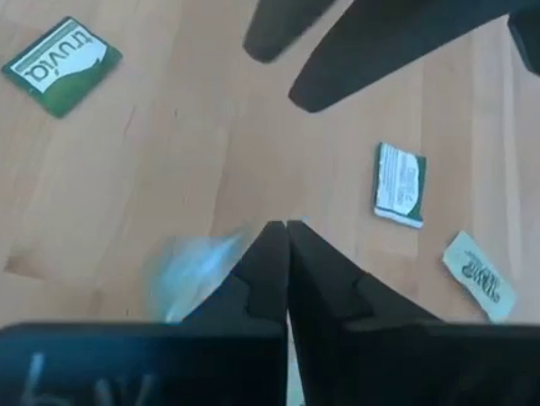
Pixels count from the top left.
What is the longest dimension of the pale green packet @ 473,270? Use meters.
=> around 0.063 meters
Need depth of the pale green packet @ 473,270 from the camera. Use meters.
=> around 0.281 meters
